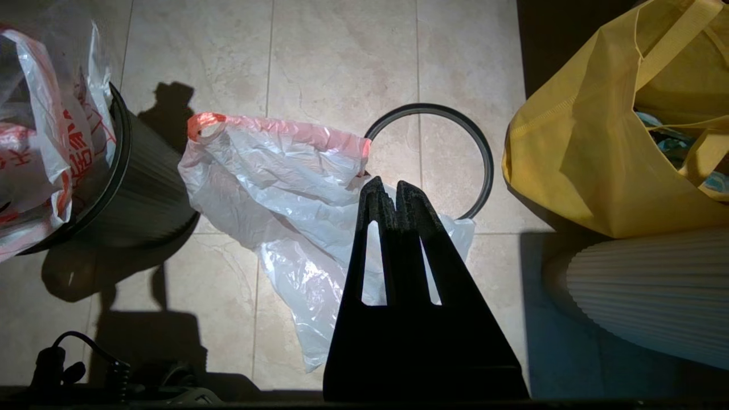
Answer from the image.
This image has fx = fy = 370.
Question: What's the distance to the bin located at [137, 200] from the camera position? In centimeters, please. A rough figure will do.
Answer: 51

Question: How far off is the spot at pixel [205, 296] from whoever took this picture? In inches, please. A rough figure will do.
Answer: 27

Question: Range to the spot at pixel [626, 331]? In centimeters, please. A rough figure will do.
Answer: 51

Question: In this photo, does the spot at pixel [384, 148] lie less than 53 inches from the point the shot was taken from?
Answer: Yes.

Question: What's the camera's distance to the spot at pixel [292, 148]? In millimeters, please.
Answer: 409

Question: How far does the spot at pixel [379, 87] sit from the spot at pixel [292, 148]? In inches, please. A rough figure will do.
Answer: 16

